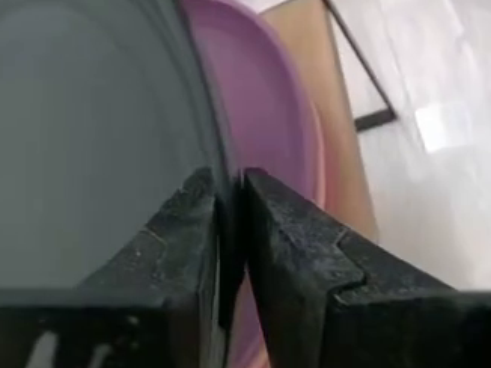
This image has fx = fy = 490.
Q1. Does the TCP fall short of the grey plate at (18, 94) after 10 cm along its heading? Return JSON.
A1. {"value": false}

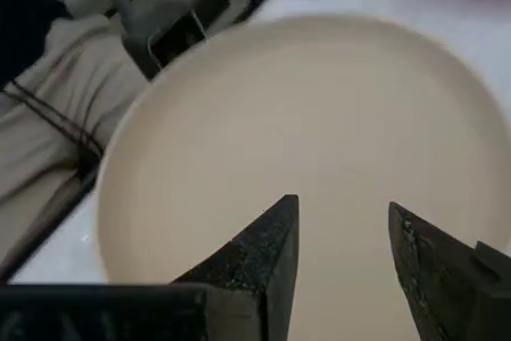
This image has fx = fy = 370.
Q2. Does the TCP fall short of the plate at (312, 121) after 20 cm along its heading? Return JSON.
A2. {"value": false}

